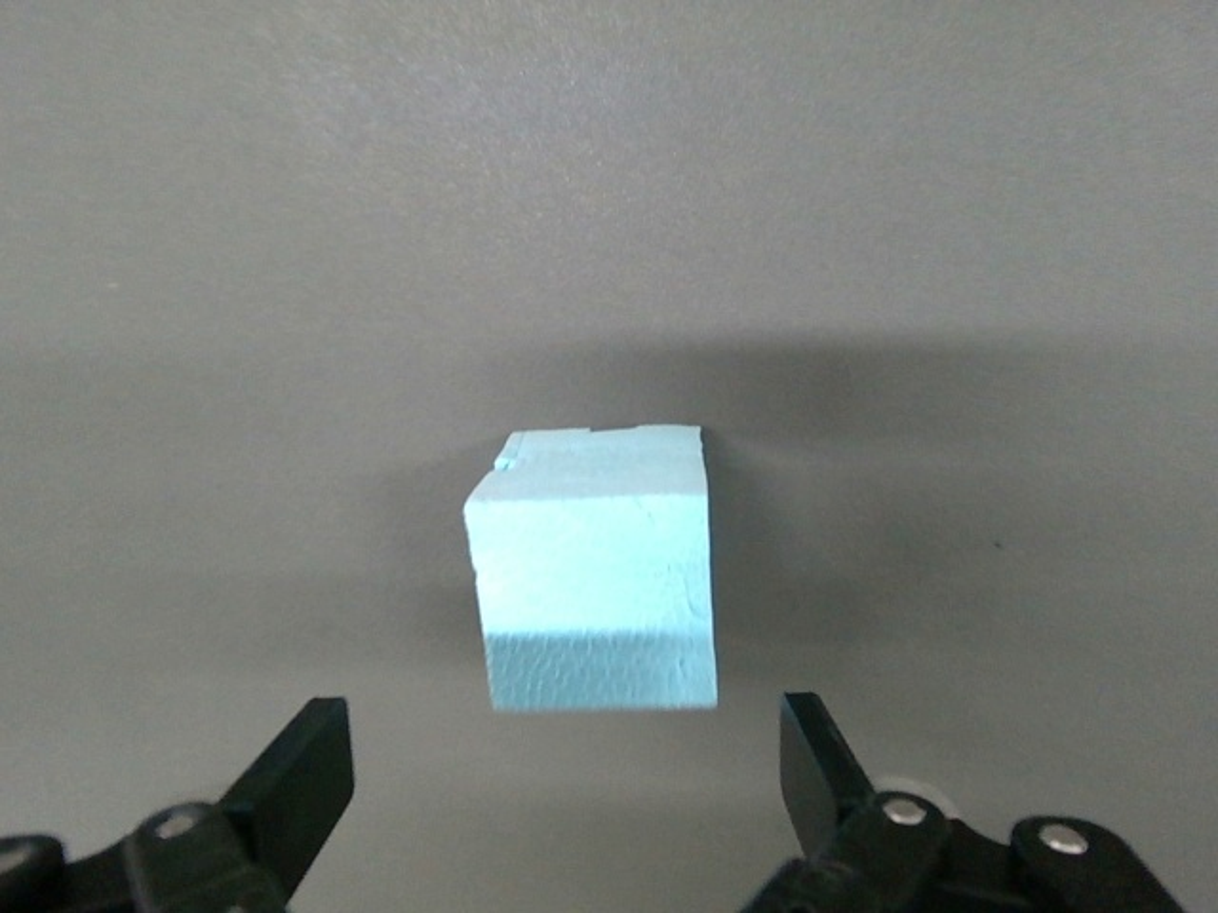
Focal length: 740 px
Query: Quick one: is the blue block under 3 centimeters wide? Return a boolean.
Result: False
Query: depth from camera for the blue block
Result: I'd say 16.7 centimeters.
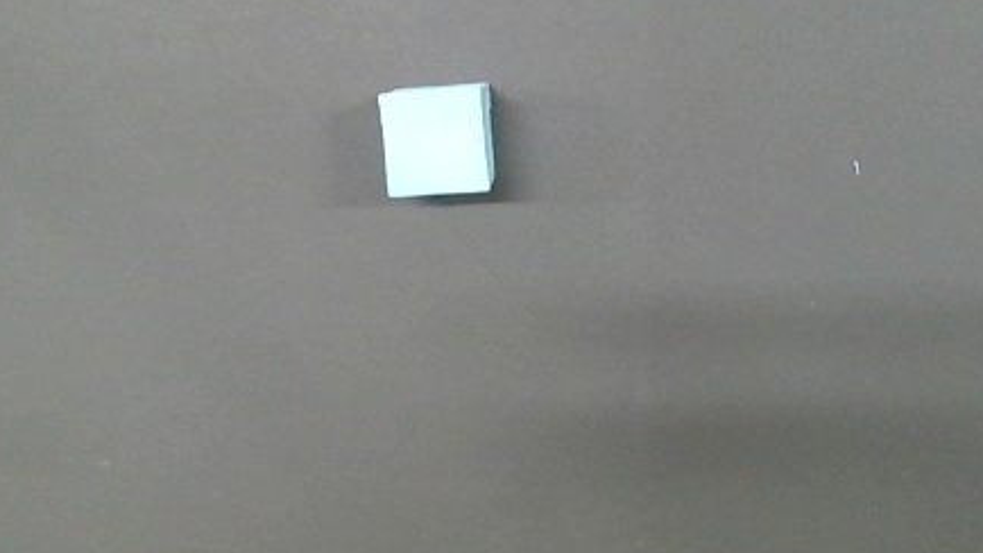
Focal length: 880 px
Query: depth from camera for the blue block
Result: I'd say 50.5 centimeters.
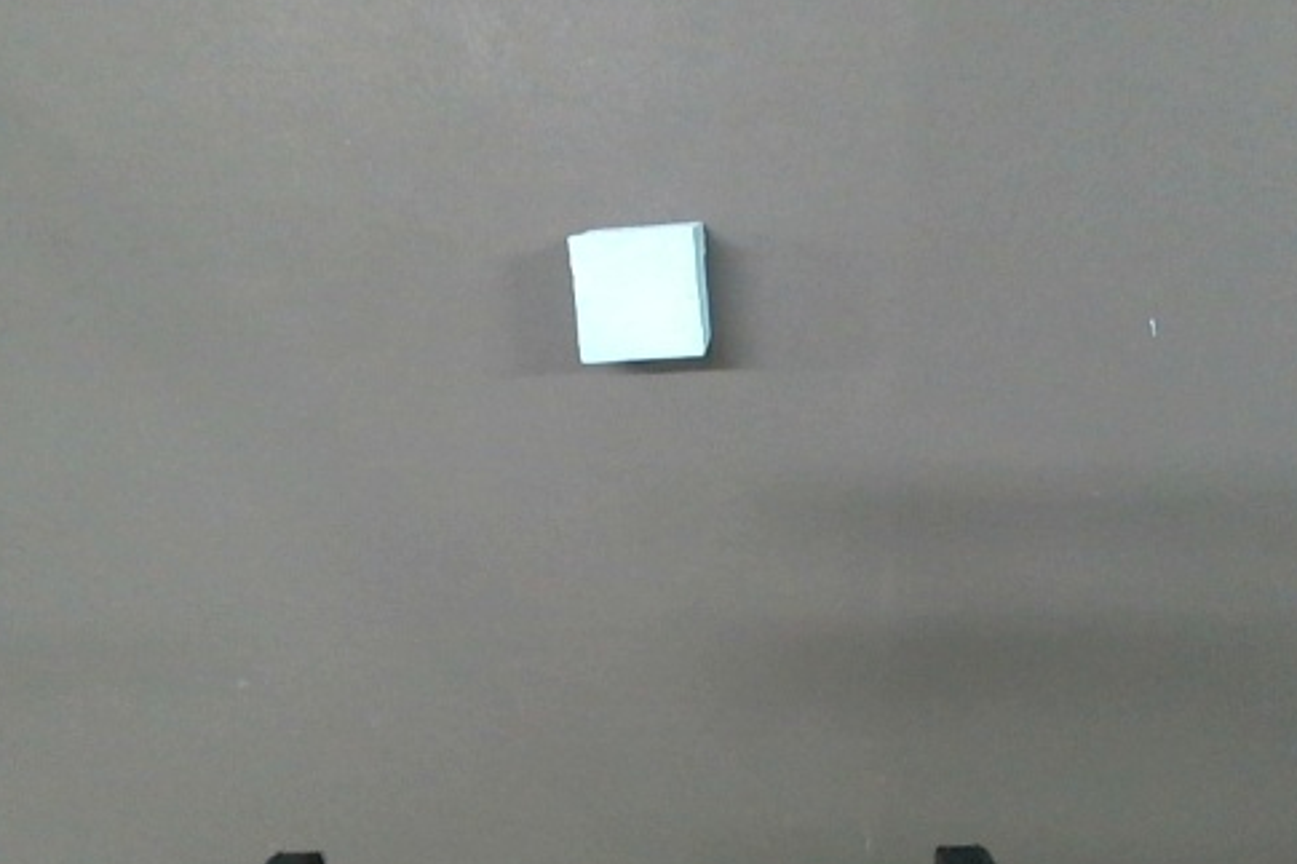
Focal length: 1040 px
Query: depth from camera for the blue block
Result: I'd say 49.0 centimeters.
